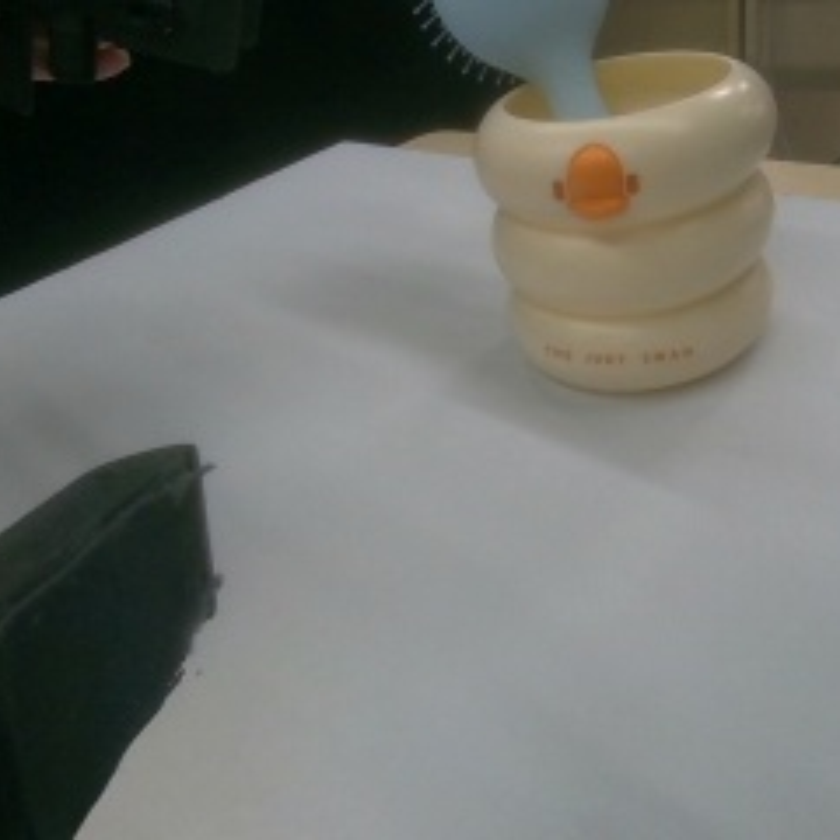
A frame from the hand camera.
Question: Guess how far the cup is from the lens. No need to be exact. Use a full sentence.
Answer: In this image, the depth of the cup is roughly 24 centimetres.

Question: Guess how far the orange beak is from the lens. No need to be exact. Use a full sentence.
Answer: In this image, the depth of the orange beak is roughly 23 centimetres.

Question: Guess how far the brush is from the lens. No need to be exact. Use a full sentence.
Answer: In this image, the depth of the brush is roughly 25 centimetres.

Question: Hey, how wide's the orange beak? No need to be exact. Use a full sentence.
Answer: The span of the orange beak from edge to edge is 2 centimetres.

